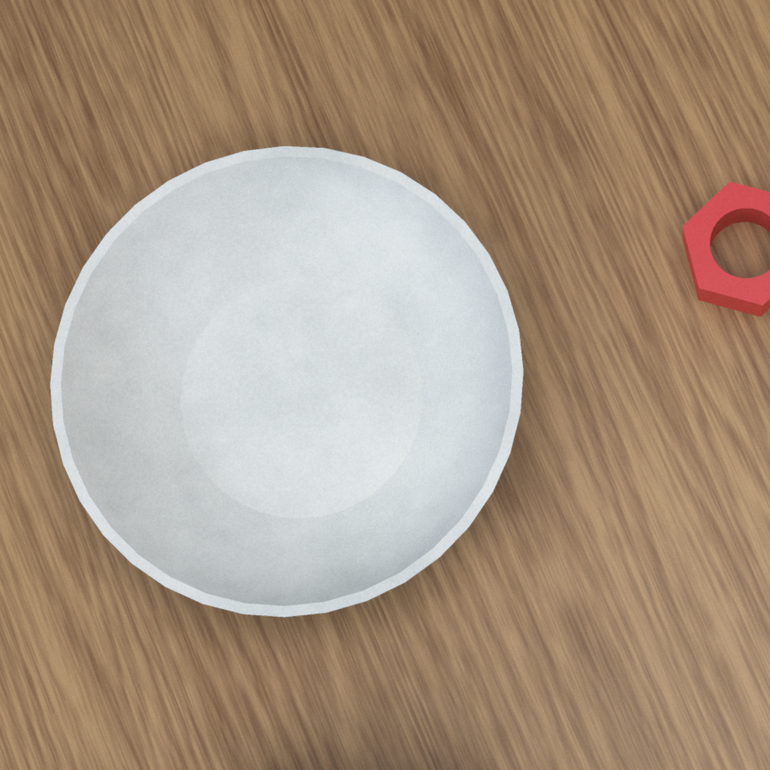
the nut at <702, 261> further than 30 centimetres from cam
yes
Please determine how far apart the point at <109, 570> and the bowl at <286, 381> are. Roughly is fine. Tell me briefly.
Taking depth into account, the point at <109, 570> and the bowl at <286, 381> are 8 centimetres apart.
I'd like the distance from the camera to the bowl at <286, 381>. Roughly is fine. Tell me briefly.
Measured from the camera, the bowl at <286, 381> is 73 centimetres away.
